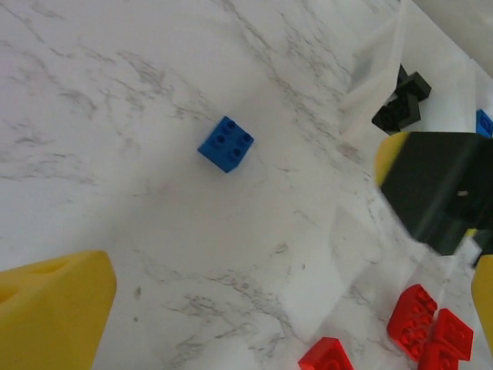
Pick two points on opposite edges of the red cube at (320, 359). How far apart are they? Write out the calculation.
Actual size ~ 3.8 cm
Endpoints: (301, 359), (348, 359)
Size in the image = 348 - 301 = 47 px
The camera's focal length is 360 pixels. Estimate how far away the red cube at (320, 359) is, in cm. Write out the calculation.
Distance from the camera = focal length * actual size / size in the image = 360 * 3.8 / 47 = 29.1 cm
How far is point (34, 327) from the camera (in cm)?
6.6
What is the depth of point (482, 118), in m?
0.481
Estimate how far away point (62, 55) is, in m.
0.250
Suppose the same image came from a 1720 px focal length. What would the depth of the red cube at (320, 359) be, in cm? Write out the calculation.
Distance from the camera = focal length * actual size / size in the image = 1720 * 3.8 / 47 = 139.1 cm
